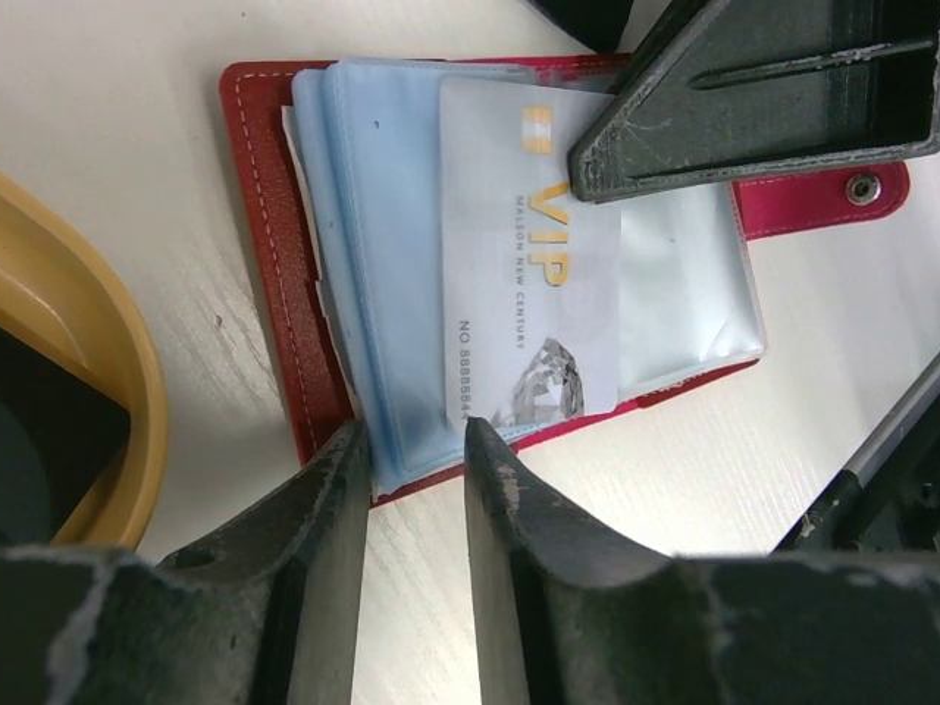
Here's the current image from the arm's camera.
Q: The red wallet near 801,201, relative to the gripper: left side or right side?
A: Right
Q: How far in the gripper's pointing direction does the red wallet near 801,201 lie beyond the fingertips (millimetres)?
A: Roughly 87 mm
